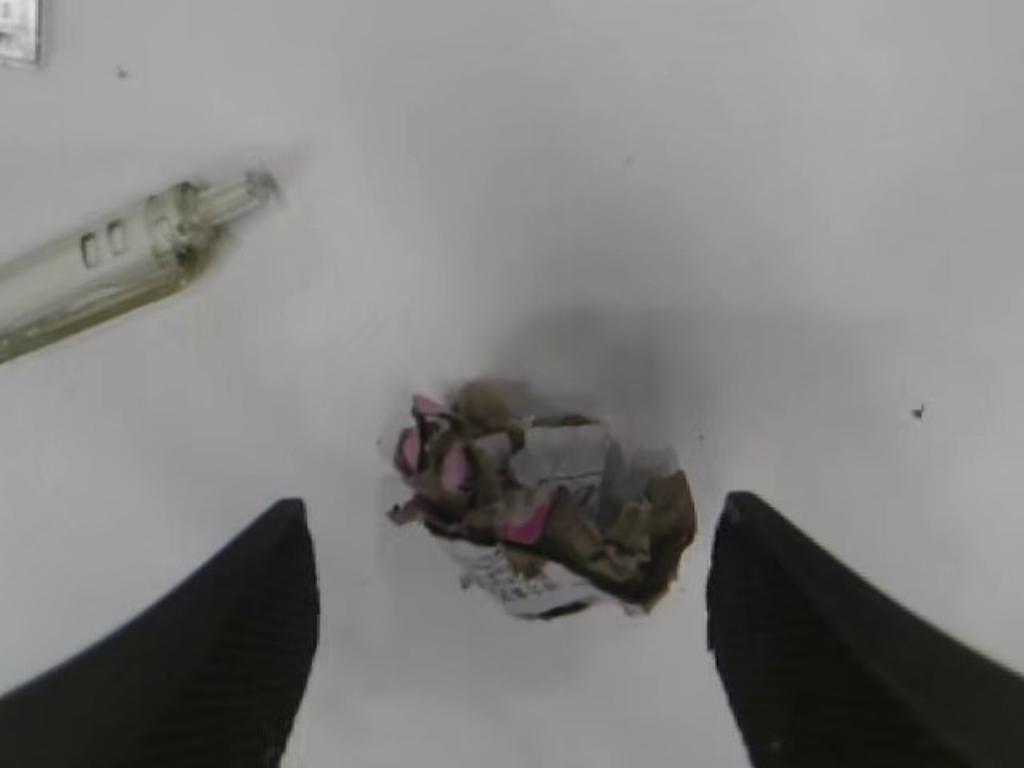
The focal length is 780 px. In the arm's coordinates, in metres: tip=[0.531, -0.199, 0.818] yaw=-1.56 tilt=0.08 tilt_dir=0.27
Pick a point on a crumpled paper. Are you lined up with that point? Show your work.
Crumpled paper: pixel (544, 512)
Going straight down, the gripper lands at: (507, 491)
Offset right in the picture: about 0.006 m
Offset up in the picture: about -0.003 m
Picture right, in the arm's axes = (cos(yaw), sin(yaw)) = (cos(-1.56), sin(-1.56)) = (0.011, -1.000)
Picture up, in the arm's axes = (-sin(yaw), cos(yaw)) = (1.000, 0.011)
Move = offset right * picture right + offset up * picture up = 0.006 * (0.011, -1.000) + (-0.003) * (1.000, 0.011) = (-0.003, -0.006) m
New position = tip + move = (0.531, -0.199) + (-0.003, -0.006) = (0.528, -0.205) m
Distance to move = sqrt((-0.003)^2 + (-0.006)^2) = 0.007 m
Lined up (within 0.02 m)? 0.007 < 0.02, so yes
